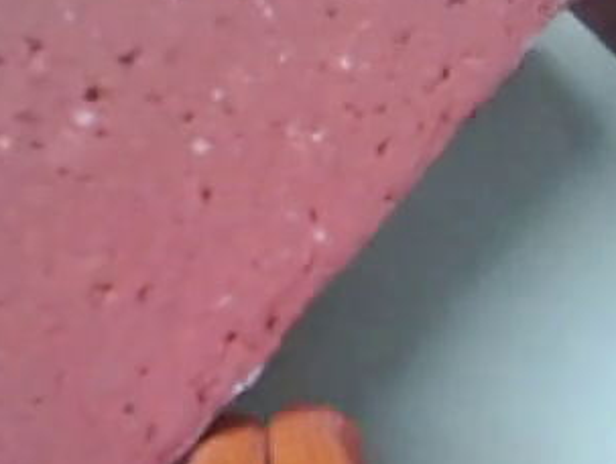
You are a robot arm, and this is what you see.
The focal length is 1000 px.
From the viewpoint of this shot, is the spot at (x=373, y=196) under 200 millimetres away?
Yes
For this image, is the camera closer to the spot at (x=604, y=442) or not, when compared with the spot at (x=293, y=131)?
No
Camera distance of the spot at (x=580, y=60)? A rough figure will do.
Approx. 166 millimetres
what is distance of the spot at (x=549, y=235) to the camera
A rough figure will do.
Approx. 164 millimetres
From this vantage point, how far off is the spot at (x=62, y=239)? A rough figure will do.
Approx. 110 millimetres
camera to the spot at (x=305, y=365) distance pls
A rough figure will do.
Approx. 161 millimetres
